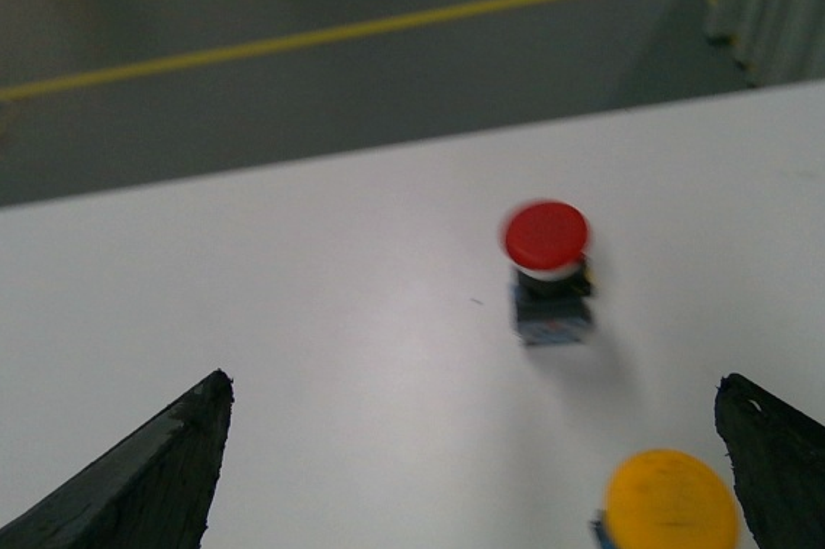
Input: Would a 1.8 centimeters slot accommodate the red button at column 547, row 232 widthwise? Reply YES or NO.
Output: NO
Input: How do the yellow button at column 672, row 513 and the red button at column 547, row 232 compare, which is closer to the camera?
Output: The yellow button
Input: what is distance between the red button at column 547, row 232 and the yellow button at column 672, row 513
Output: About 5.2 inches
